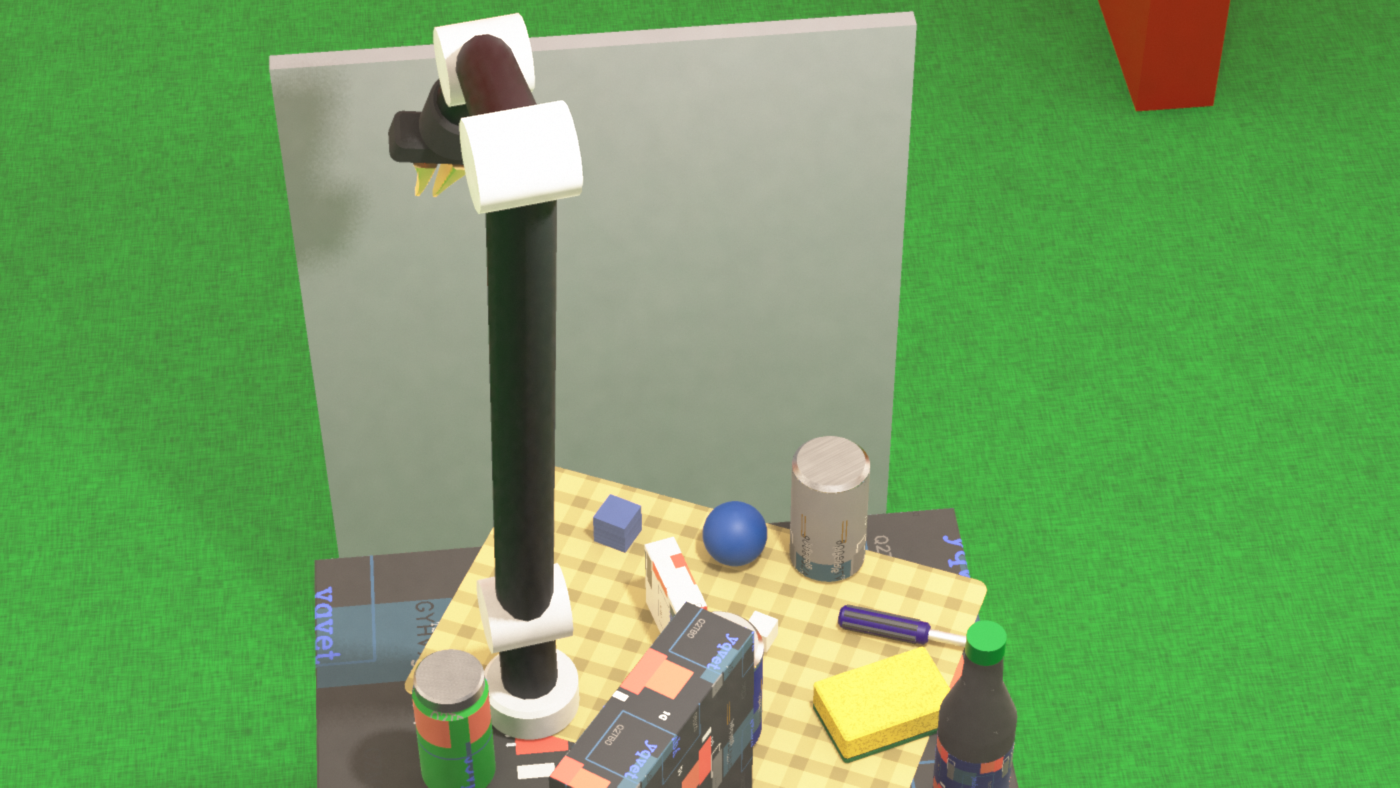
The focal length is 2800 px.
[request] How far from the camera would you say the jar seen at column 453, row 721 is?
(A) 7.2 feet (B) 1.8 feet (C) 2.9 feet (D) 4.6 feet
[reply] A
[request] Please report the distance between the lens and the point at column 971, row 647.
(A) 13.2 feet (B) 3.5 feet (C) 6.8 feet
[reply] C
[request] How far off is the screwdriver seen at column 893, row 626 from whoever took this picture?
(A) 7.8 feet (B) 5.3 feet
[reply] A
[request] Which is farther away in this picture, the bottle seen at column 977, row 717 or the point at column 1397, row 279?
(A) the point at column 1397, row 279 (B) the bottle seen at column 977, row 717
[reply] A
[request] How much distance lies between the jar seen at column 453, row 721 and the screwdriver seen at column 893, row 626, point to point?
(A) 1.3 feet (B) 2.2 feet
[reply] A
